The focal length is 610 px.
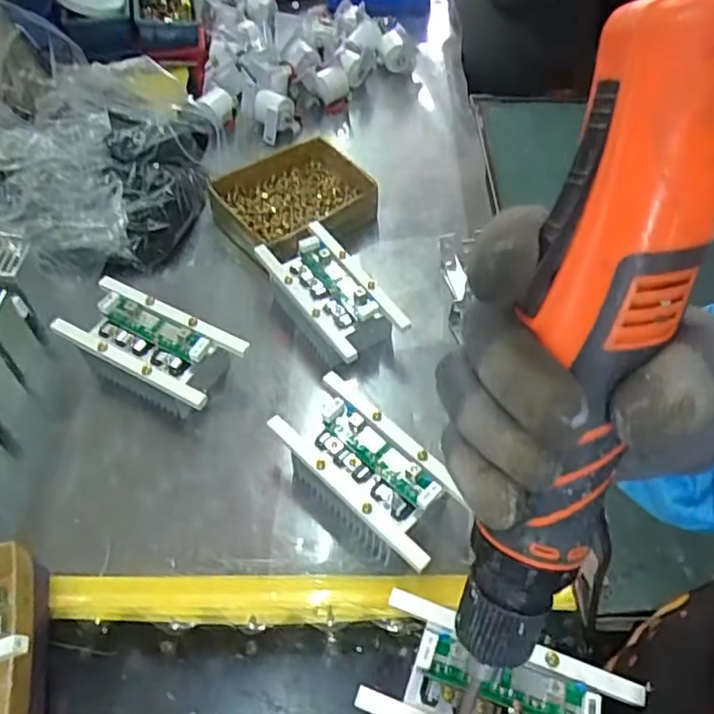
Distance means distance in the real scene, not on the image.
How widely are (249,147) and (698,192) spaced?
80.0 centimetres

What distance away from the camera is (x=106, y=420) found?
0.59 metres

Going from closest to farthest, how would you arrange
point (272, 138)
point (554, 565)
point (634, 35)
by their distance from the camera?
1. point (634, 35)
2. point (554, 565)
3. point (272, 138)

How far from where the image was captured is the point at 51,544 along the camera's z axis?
0.52 m

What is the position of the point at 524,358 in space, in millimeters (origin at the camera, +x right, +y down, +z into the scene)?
(50, 0, 181)

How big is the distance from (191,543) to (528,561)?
388 millimetres

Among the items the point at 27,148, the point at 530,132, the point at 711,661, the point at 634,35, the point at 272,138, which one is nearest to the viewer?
the point at 634,35

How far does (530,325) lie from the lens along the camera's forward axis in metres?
0.18

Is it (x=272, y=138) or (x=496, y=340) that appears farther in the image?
(x=272, y=138)

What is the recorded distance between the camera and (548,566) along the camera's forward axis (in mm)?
204

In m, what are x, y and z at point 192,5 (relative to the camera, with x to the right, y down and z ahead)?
(-0.245, -0.523, 0.910)

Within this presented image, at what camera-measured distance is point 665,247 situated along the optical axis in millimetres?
168

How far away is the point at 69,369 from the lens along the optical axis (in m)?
0.65

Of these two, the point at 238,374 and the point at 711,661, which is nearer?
the point at 711,661

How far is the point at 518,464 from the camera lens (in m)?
0.18

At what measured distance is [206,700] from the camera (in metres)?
0.46

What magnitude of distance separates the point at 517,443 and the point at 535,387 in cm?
1.9

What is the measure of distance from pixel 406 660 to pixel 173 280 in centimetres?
49.7

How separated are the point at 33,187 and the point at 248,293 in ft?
0.82

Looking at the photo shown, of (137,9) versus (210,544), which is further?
(137,9)

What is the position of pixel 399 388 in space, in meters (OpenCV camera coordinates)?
(0.045, 0.033, 0.636)

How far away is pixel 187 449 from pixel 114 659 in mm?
183

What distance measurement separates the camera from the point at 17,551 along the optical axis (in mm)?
438
